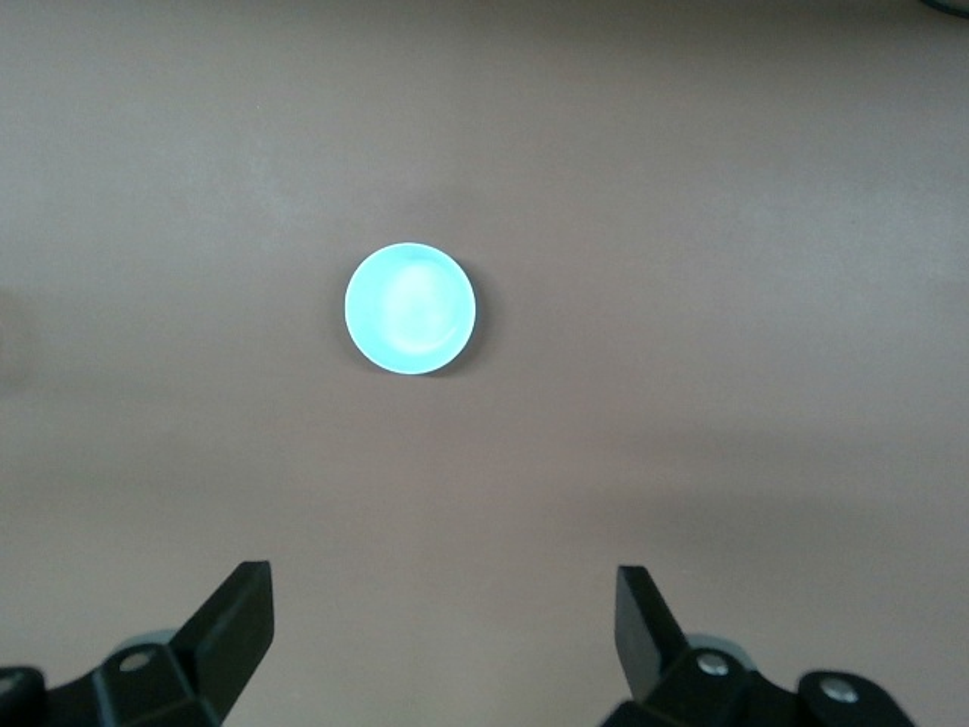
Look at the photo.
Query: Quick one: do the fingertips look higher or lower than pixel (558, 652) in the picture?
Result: The fingertips are higher in the picture.
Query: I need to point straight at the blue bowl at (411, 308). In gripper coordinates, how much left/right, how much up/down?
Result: You'd move 0.061 m left and 0.068 m up.
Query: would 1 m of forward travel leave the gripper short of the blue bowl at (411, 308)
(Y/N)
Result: N.
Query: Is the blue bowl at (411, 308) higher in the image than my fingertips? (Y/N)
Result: Y.
